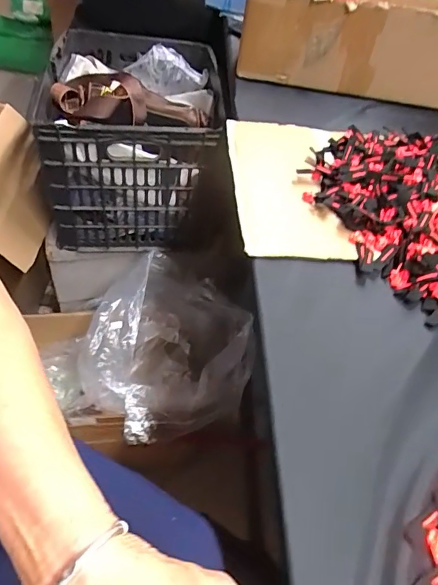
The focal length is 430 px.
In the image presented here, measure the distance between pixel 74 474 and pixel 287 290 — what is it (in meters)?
0.284

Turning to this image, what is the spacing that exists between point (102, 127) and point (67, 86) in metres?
0.143

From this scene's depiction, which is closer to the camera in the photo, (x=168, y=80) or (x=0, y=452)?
(x=0, y=452)

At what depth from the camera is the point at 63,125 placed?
28.32 inches

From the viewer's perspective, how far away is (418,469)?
338mm

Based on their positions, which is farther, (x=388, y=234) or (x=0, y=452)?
(x=388, y=234)

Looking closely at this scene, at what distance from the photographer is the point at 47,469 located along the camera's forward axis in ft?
0.820

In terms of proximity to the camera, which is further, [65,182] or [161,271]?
[161,271]

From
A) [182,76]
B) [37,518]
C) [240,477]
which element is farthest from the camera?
[182,76]

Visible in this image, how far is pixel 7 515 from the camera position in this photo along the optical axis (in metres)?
0.240

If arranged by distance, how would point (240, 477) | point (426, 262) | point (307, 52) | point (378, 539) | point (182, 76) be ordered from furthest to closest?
point (182, 76) > point (240, 477) > point (307, 52) > point (426, 262) > point (378, 539)

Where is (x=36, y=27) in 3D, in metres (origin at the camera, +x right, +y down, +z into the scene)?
(-0.905, -1.311, 2.148)

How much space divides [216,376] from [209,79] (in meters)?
0.658

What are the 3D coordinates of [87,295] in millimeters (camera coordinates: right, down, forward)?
(-308, 7, 1016)

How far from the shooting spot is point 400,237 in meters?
0.494

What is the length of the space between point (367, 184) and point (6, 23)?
2.437m

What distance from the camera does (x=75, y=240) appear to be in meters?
0.885

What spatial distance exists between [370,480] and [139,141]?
634mm

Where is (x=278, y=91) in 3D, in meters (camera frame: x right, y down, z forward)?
(0.111, -0.373, 0.805)

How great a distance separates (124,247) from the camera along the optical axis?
0.917 meters

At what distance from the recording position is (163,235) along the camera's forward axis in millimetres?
916

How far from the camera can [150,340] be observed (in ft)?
2.795

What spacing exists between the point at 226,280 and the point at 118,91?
0.437m
